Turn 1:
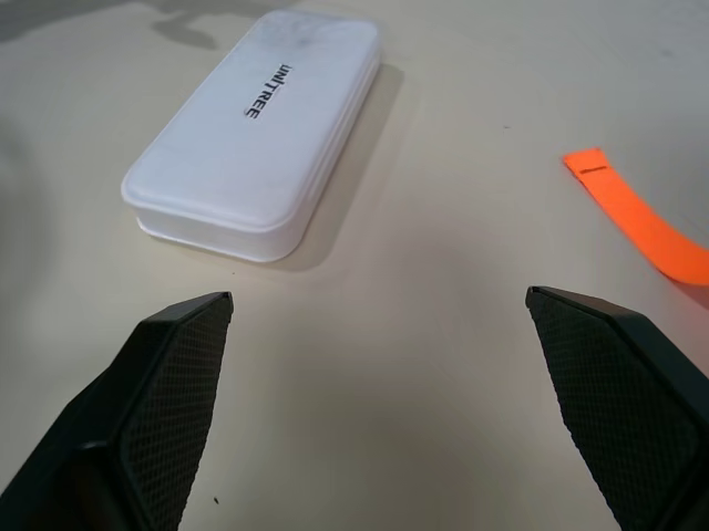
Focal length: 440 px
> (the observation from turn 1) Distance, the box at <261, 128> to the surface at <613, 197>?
Just about 181 mm.
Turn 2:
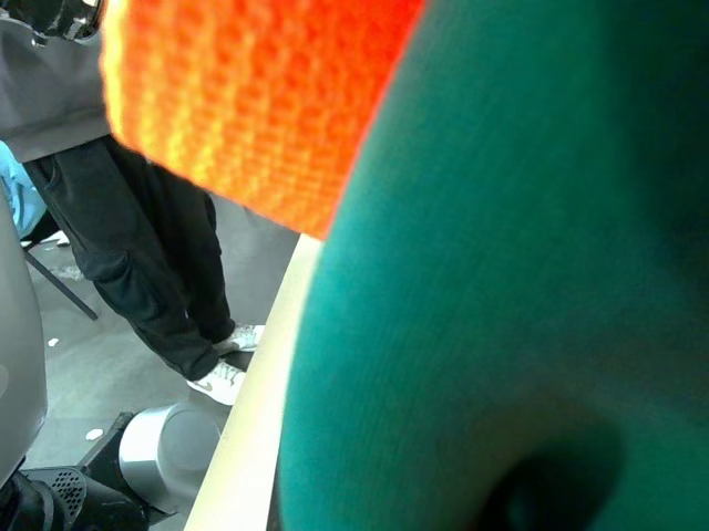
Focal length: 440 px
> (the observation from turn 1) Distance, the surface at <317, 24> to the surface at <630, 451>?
Around 274 mm.
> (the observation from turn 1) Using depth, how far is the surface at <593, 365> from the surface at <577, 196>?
~171 mm
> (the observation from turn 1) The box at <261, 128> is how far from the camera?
It's roughly 212 mm from the lens.
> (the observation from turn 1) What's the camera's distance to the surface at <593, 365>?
The surface at <593, 365> sits about 76 mm away.
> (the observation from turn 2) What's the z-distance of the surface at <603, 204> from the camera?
Approximately 50 mm.
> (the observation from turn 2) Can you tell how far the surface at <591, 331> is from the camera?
I'd say 56 mm.
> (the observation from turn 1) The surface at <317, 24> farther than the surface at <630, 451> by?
It's 200 mm farther away.
